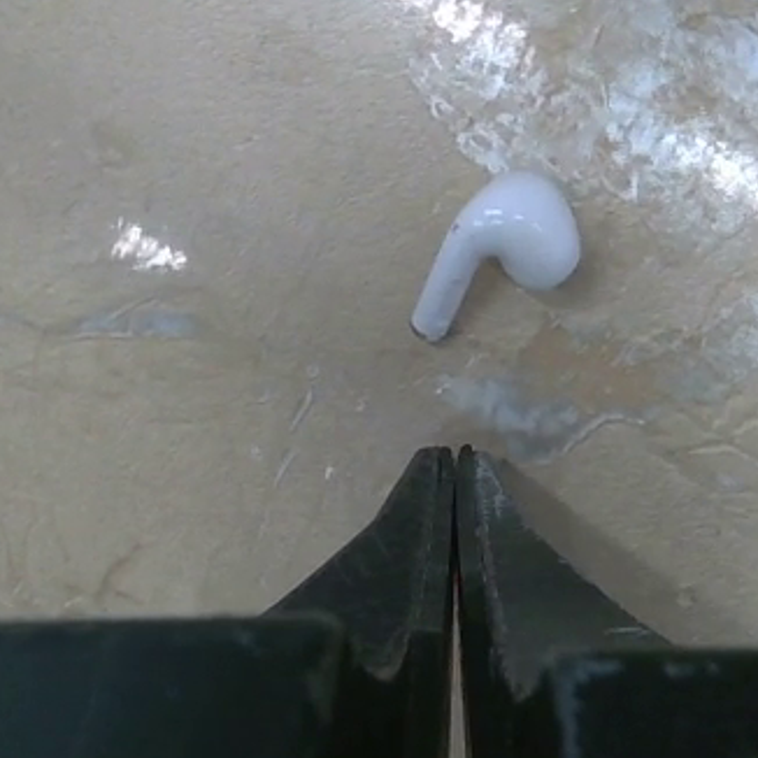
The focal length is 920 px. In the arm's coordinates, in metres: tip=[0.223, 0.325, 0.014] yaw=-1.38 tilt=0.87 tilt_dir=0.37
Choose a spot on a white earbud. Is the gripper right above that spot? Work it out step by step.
White earbud: at (517, 219)
Spot straight below the gripper: (461, 467)
Error right in the image: about 0.012 m
Error up in the image: about 0.039 m
Image right, in the arm's axes = (cos(yaw), sin(yaw)) = (cos(-1.38), sin(-1.38)) = (0.190, -0.982)
Image up, in the arm's axes = (-sin(yaw), cos(yaw)) = (0.982, 0.190)
Move = error right * image right + error up * image up = 0.012 * (0.190, -0.982) + 0.039 * (0.982, 0.190) = (0.041, -0.004) m
Target = tip + move = (0.223, 0.325) + (0.041, -0.004) = (0.264, 0.321) m
Distance to move = sqrt(0.041^2 + (-0.004)^2) = 0.041 m
Lined up (within 0.02 m)? 0.041 >= 0.02, so no
